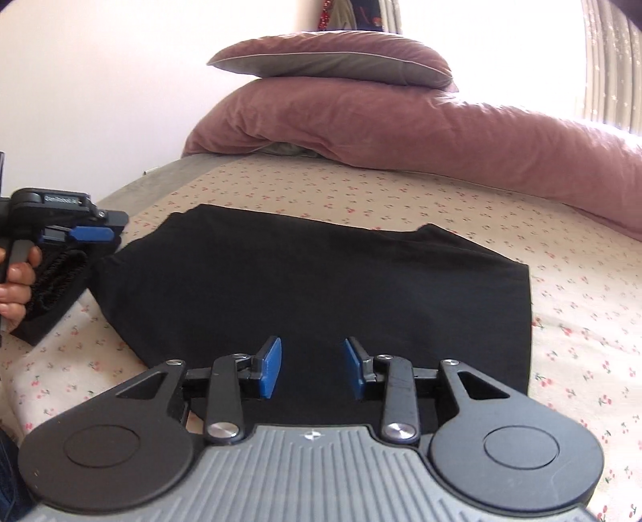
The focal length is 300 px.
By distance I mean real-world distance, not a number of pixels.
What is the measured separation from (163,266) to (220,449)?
0.329m

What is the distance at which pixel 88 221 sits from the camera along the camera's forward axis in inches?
9.22

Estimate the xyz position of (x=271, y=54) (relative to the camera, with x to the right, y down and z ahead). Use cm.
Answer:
(-11.1, -58.4, 62.4)

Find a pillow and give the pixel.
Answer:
[333, 60]

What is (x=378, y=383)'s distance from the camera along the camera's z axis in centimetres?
9.3

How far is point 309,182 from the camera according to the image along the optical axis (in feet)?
1.807

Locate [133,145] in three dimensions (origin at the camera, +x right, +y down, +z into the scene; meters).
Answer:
(-0.856, -0.621, 1.137)

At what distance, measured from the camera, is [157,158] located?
1277 mm

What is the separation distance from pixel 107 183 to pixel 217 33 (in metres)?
1.035

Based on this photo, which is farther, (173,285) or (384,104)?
(384,104)

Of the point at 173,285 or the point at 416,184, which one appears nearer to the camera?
the point at 173,285

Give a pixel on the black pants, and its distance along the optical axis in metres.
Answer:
[321,289], 0.295 metres

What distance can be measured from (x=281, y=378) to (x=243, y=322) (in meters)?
0.069

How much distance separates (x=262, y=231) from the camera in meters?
0.370

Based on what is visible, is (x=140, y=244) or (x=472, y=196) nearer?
(x=140, y=244)

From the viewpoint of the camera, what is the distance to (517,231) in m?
0.381

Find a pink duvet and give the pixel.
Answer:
[401, 133]

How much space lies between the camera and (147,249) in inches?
13.80

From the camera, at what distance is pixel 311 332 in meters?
0.257

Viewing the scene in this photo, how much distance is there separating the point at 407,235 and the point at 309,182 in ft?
0.845
